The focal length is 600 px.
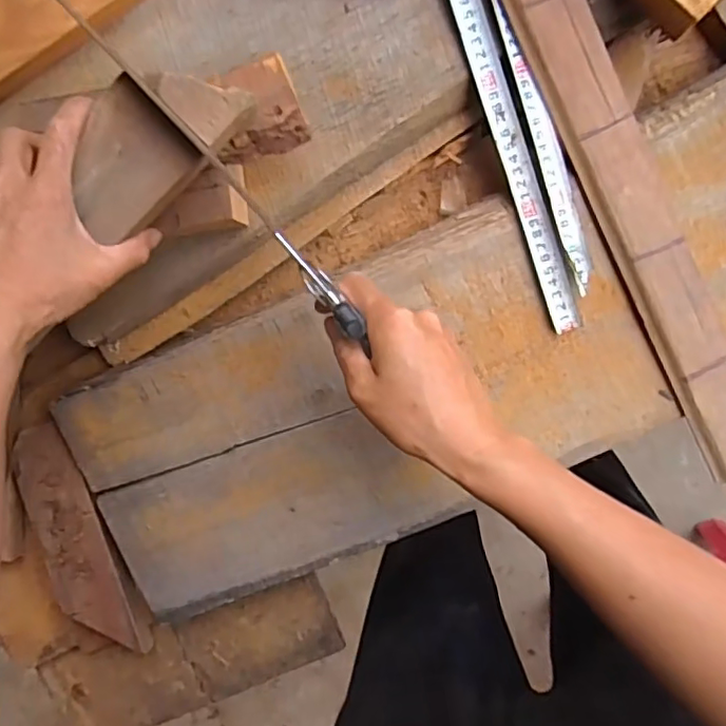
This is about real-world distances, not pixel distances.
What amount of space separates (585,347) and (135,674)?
0.509 metres

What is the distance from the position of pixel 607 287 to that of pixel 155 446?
0.388 m

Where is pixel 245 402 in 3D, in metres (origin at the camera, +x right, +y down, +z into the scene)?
(-0.099, 0.033, 0.501)

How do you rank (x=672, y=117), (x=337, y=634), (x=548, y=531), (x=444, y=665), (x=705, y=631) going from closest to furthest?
1. (x=705, y=631)
2. (x=548, y=531)
3. (x=672, y=117)
4. (x=444, y=665)
5. (x=337, y=634)

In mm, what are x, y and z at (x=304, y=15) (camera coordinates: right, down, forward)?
(-45, -268, 457)

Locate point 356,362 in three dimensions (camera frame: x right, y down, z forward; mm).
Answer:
(-4, 0, 357)

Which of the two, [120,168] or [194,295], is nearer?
[120,168]

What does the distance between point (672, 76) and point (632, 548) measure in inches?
15.22

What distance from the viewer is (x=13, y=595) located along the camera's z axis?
0.554 metres

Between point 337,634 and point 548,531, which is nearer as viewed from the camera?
point 548,531

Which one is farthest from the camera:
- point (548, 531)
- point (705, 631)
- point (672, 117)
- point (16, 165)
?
point (672, 117)

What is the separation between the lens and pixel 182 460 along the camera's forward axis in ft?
1.664

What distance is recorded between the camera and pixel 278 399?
1.641 feet

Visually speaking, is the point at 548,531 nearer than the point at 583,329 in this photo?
Yes

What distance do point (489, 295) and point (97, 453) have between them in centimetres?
34.9

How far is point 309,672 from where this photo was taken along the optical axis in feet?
4.164

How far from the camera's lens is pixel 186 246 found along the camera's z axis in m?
0.467

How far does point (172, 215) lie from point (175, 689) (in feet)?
1.472

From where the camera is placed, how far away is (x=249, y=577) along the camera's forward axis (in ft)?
1.702

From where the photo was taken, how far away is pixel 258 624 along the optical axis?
1.860 ft

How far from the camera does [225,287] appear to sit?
499 millimetres

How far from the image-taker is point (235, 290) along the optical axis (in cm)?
50.1

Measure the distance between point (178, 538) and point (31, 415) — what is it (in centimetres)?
18.2
